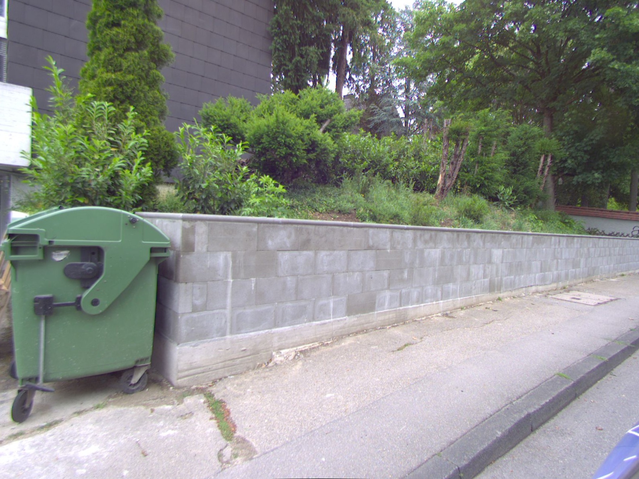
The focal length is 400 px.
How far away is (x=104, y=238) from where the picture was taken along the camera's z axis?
9.37 ft

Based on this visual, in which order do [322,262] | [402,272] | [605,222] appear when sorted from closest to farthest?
[322,262] < [402,272] < [605,222]

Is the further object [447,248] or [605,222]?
[605,222]

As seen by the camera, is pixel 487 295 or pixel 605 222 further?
pixel 605 222

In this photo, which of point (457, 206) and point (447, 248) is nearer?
point (447, 248)

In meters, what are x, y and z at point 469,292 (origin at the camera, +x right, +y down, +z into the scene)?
(2.43, 0.82, 6.38)

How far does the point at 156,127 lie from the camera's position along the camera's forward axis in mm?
4994

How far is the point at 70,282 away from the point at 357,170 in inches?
293

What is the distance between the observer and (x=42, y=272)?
2.72 meters

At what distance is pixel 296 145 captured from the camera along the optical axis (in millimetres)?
6198

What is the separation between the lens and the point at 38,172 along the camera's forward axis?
158 inches

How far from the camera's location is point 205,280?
3.46 meters

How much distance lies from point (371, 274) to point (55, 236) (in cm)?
326

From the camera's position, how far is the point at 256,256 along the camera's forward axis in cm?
377

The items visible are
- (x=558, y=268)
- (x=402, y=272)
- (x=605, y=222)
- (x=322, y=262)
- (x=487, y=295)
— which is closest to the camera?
(x=322, y=262)

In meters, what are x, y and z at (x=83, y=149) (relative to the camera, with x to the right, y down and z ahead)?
(-2.80, -1.03, 4.71)

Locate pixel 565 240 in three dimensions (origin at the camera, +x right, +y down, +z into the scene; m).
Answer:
(5.62, 0.03, 9.01)

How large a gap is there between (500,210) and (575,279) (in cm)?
317

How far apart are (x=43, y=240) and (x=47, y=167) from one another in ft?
5.69

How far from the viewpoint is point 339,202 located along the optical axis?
7.19 metres

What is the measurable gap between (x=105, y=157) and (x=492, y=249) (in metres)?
5.99

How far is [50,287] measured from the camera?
275 centimetres

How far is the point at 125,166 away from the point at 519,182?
40.4 feet
